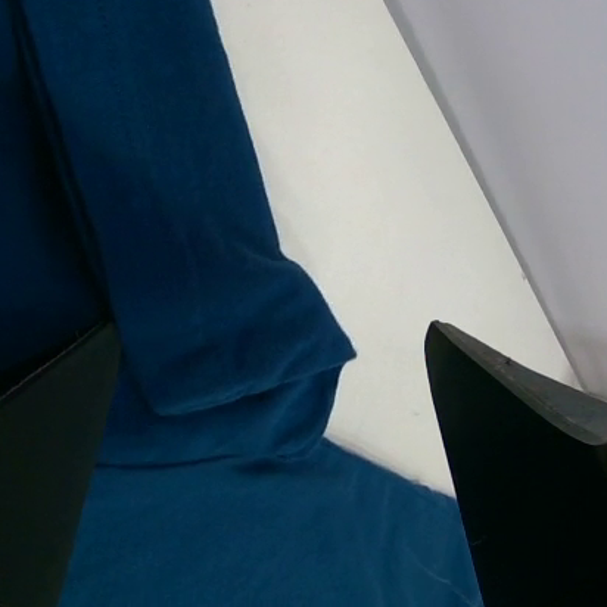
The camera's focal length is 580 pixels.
Q: Estimate how much forward motion is left before the fingertips draw level with the navy cloth @ column 30, row 165. Use centimetres.
A: 1.7
Q: Compute the lateral displacement of the navy cloth @ column 30, row 165 from the center of the fingertips. Use centimetres. Count right as positive.
A: -5.3
